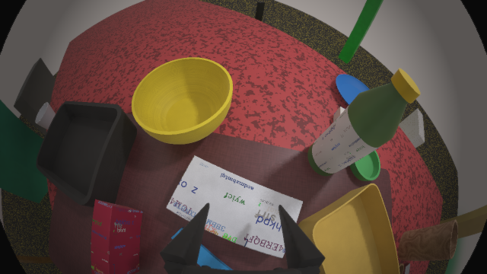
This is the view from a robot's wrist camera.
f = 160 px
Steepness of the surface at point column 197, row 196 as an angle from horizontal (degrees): 0°
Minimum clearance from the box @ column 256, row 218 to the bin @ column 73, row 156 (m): 0.097 m
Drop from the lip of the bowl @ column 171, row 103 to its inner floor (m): 0.060 m
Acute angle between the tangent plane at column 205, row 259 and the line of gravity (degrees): 90°
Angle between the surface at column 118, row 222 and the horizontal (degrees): 90°
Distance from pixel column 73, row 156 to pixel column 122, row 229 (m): 0.205 m
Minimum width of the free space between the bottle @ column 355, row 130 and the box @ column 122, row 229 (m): 0.247 m
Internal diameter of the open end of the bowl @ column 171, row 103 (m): 0.127 m
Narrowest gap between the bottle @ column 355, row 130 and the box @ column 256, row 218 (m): 0.062 m
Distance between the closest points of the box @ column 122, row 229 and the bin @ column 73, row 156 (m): 0.023 m
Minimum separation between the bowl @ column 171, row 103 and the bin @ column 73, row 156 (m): 0.026 m
